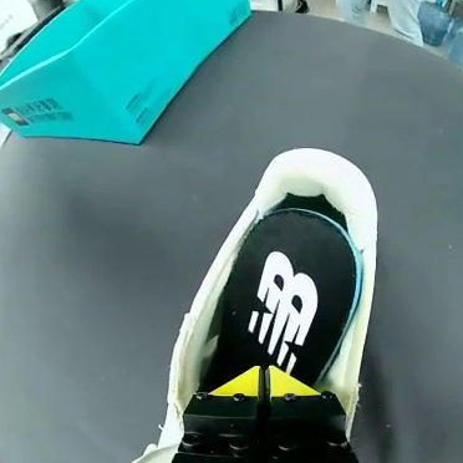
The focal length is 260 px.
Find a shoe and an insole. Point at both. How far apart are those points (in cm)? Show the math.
Shoe: pixel (296, 254), depth ≈ 10.5 cm
Insole: pixel (291, 289), depth ≈ 10.8 cm
Offset in the image plane ≈ 1.4 cm
Depth offset = 10.8 - 10.5 = 0.3 cm
Distance = √(offset in the image plane² + depth offset²) = √(1.4² + 0.3²) = 1.4 cm
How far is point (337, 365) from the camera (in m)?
0.100
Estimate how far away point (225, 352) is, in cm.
11.8
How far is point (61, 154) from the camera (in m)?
0.247
